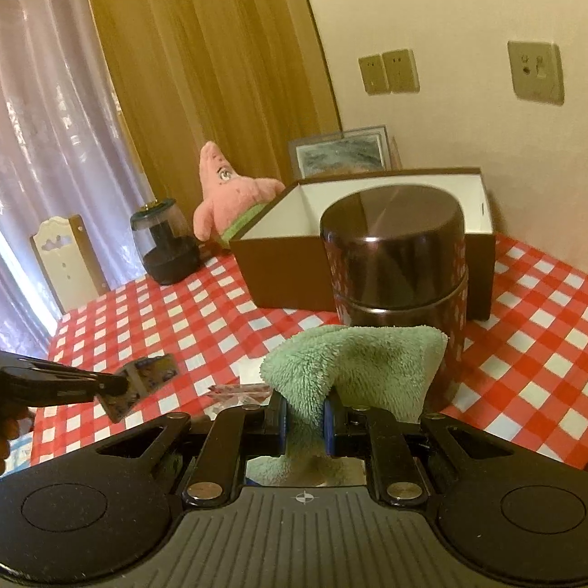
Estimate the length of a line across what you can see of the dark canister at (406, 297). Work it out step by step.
Actual size: about 10.3 cm
Edges: (335, 303), (467, 292)
Size in pixels = sqrt((467 - 335)^2 + (303 - 292)^2) = 132 px
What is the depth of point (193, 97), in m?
0.615
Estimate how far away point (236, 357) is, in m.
0.449
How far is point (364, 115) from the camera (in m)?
0.700
